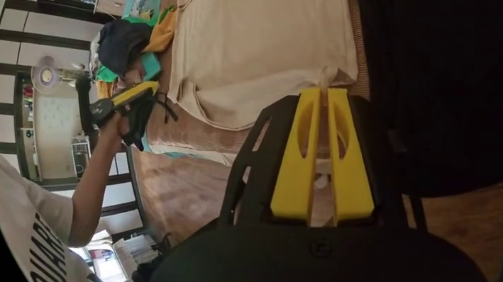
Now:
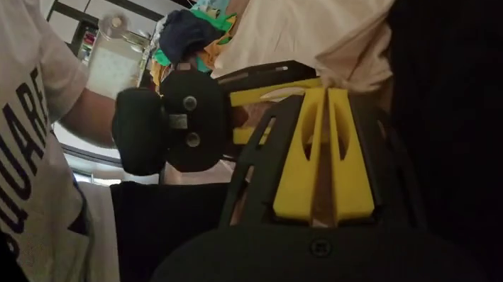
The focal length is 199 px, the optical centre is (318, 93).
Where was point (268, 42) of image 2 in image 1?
[218, 19]
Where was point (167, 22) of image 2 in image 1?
[102, 37]
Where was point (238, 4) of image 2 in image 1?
out of view
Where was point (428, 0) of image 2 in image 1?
out of view
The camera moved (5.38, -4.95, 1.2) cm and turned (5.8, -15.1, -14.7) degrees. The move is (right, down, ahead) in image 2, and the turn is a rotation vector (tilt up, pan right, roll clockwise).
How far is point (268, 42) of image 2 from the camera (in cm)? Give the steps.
In image 1: (218, 19)
Lens distortion: too large to triangulate
Estimated depth ~ 51.8 cm
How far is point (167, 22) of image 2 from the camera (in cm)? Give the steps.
In image 1: (102, 37)
Lens distortion: too large to triangulate
Estimated depth ~ 91.1 cm
